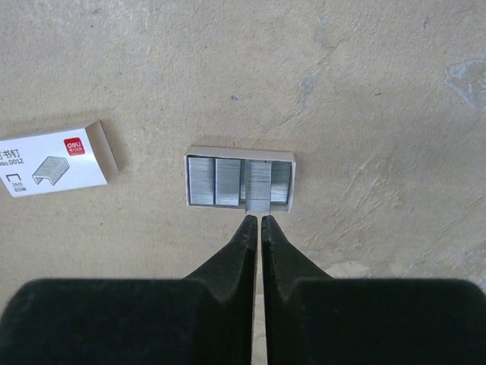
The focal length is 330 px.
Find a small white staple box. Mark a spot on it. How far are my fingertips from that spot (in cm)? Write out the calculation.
Where the fingertips would meet: pixel (259, 221), depth ≈ 15.0 cm
Small white staple box: pixel (56, 160), depth ≈ 16.1 cm
Ahead = object depth - fingertip depth = 16.1 - 15.0 = 1.1 cm
Right of the fingertips ≈ -10.0 cm
Down from the fingertips ≈ -2.9 cm
Total distance = √(ahead² + right² + down²) = √(1.1² + (-10.0)² + (-2.9)²) = 10.5 cm
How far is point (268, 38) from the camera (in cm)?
14.9
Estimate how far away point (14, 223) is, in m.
0.198
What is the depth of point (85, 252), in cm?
20.7
